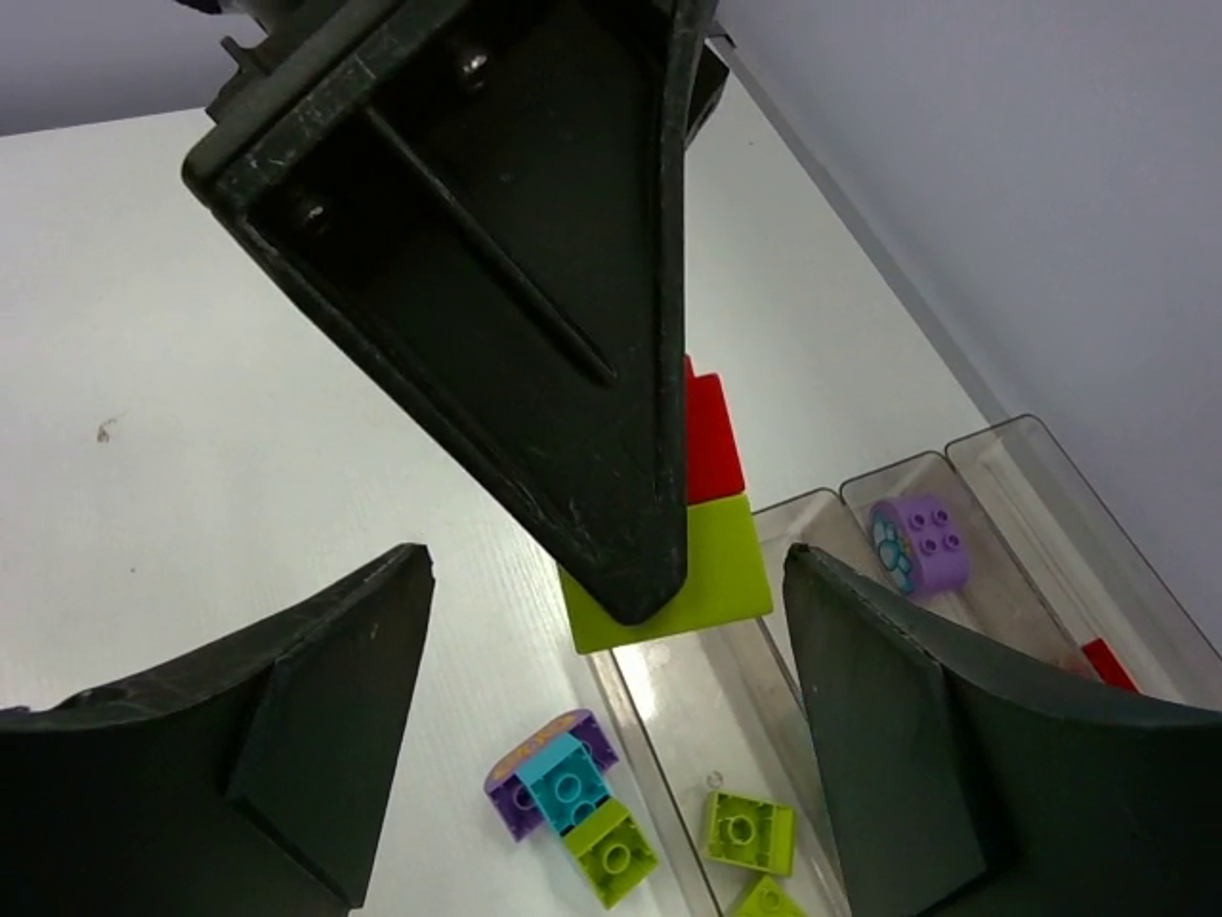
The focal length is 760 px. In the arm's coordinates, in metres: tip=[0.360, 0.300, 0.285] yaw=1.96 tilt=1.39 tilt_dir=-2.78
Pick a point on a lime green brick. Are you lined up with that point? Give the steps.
Lime green brick: at (697, 570)
Where the gripper would land if lowered straight down: (604, 560)
Error right in the image ≈ 0.011 m
Error up in the image ≈ -0.013 m
Image right, in the arm's axes = (cos(yaw), sin(yaw)) = (cos(1.96), sin(1.96)) = (-0.379, 0.925)
Image up, in the arm's axes = (-sin(yaw), cos(yaw)) = (-0.925, -0.379)
Move = error right × image right + error up × image up = 0.011 × (-0.379, 0.925) + (-0.013) × (-0.925, -0.379) = (0.008, 0.015) m
New position = tip + move = (0.360, 0.300) + (0.008, 0.015) = (0.368, 0.315) m
Distance to move = √(0.008² + 0.015²) = 0.017 m
Lined up (within 0.02 m)? 0.017 < 0.02, so yes
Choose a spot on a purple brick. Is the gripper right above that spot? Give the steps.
Purple brick: at (917, 541)
Where the gripper would land if lowered straight down: (604, 560)
Error right in the image ≈ 0.218 m
Error up in the image ≈ 0.120 m
Image right, in the arm's axes = (cos(yaw), sin(yaw)) = (cos(1.96), sin(1.96)) = (-0.379, 0.925)
Image up, in the arm's axes = (-sin(yaw), cos(yaw)) = (-0.925, -0.379)
Move = error right × image right + error up × image up = 0.218 × (-0.379, 0.925) + 0.120 × (-0.925, -0.379) = (-0.194, 0.156) m
New position = tip + move = (0.360, 0.300) + (-0.194, 0.156) = (0.166, 0.456) m
Distance to move = √((-0.194)² + 0.156²) = 0.249 m
Lined up (within 0.02 m)? 0.249 ≥ 0.02, so no
